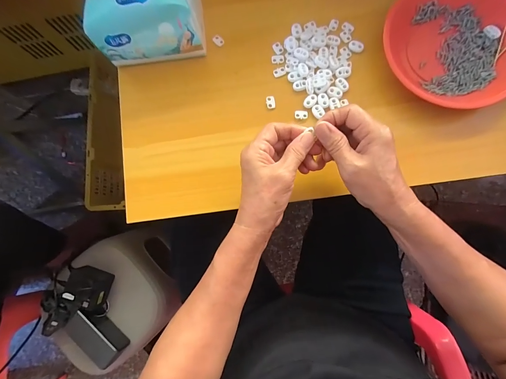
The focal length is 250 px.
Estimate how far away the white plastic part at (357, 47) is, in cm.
37.0
